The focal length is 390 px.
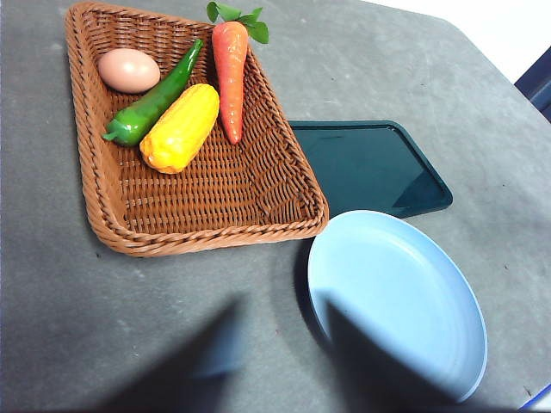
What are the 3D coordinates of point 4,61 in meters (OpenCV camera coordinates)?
(-0.278, -0.146, 0.391)

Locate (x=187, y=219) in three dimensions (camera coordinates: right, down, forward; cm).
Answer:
(-8.5, 1.2, 35.1)

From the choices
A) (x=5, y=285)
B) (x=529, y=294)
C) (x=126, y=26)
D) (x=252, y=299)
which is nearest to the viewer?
(x=5, y=285)

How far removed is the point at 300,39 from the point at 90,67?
402 millimetres

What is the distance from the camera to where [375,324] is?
0.377 meters

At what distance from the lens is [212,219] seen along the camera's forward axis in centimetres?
36.5

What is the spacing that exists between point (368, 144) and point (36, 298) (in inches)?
17.06

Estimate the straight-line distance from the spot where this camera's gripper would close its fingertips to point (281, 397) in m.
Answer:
0.216

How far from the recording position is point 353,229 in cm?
42.6

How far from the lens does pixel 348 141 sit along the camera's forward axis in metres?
0.543

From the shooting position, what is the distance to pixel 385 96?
0.667 meters

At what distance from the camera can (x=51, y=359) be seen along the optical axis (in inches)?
10.25

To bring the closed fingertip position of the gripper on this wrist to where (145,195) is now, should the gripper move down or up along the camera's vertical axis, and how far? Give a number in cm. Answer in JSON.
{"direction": "up", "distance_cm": 4.0}

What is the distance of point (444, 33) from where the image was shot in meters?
0.993

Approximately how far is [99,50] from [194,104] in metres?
0.123

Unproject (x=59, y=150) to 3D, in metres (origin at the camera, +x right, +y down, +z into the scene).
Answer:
(-0.201, -0.052, 0.357)

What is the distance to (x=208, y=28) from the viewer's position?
0.456 m

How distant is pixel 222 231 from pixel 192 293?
7.0 cm

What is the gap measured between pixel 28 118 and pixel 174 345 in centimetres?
25.1

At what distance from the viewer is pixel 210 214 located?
365 mm

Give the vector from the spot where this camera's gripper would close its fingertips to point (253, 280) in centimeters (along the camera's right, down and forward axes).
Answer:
(-2.7, 3.8, 23.2)

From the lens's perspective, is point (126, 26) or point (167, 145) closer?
point (167, 145)

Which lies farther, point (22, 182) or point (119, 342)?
point (22, 182)

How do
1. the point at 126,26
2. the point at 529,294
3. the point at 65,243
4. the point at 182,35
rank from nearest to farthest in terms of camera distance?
the point at 65,243, the point at 126,26, the point at 182,35, the point at 529,294

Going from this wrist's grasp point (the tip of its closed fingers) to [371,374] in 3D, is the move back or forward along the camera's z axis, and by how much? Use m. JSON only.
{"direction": "back", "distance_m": 0.048}

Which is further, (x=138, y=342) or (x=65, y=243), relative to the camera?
(x=65, y=243)

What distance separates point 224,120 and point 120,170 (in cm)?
12.4
